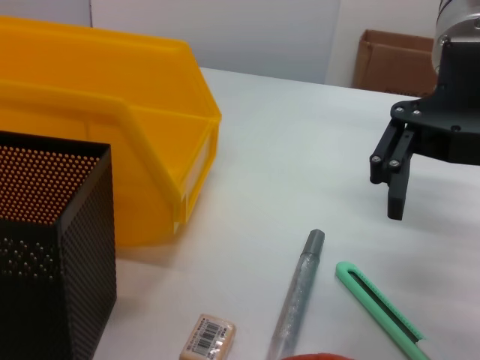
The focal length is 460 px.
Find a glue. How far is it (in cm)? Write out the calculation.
Position in the image: (296, 299)
Edge pixels: (287, 293), (309, 299)
Span in pixels = √((309 − 287)² + (299 − 293)²) = 23 px
Real span ≈ 1.5 cm
Distance = focal length × real span / span in pixels = 460 × 1.5 / 23 = 30.0 cm
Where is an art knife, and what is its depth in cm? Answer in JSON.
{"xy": [379, 304], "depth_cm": 29.9}
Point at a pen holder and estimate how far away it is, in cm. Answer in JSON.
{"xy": [52, 248], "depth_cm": 18.3}
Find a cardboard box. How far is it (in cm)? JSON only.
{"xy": [394, 64], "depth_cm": 231.3}
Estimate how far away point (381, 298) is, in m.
0.30
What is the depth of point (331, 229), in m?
0.38
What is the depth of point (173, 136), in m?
0.40
